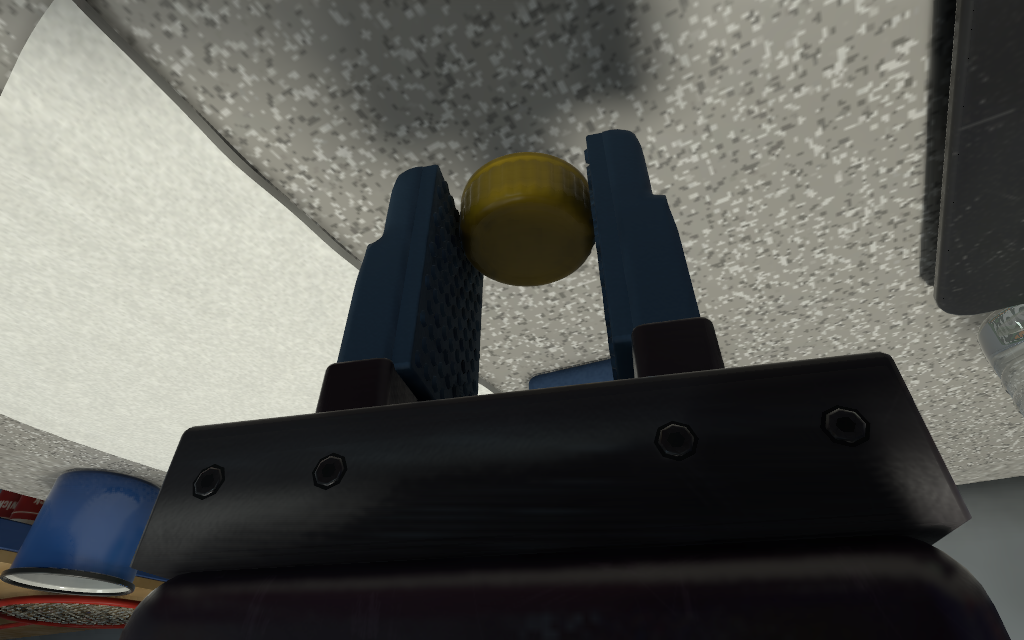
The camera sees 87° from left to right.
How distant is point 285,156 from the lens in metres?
0.197

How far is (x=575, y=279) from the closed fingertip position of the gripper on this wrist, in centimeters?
12.4

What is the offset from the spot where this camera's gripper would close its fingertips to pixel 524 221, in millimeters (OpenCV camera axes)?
(-1, 4, -13)

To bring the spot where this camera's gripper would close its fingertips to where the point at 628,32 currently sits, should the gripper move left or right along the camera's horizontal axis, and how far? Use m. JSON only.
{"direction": "right", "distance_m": 0.031}

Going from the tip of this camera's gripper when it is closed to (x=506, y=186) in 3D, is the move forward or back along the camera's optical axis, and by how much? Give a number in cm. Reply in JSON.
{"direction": "back", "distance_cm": 1.7}

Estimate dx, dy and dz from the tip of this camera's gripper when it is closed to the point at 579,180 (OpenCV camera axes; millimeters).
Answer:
(11, -5, -10)

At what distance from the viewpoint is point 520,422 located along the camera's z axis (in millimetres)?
67

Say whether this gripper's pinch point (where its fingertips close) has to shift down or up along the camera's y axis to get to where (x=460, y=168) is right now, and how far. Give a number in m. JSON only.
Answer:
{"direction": "up", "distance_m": 0.031}

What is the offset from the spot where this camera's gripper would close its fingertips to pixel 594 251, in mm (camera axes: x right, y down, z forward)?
(32, -5, 106)

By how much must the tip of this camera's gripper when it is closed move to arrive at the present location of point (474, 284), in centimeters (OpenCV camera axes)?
(-1.3, 1.6, 0.4)

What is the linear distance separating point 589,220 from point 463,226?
0.028 metres

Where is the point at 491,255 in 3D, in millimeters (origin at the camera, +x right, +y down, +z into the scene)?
(-5, -15, 124)

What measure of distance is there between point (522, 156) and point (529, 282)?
30 millimetres

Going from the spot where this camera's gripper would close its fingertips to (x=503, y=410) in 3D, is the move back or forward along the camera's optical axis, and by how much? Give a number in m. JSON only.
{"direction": "back", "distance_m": 0.060}

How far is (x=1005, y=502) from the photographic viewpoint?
1.460ft

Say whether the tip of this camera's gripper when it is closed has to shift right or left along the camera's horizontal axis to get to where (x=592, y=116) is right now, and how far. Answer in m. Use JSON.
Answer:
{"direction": "right", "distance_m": 0.024}

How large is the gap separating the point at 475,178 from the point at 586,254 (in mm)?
30

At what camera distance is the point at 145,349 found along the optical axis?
293 mm

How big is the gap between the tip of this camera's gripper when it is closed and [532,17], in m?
0.069

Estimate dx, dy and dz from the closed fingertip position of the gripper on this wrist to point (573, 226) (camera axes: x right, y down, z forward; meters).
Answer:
(0.010, 0.005, -0.012)
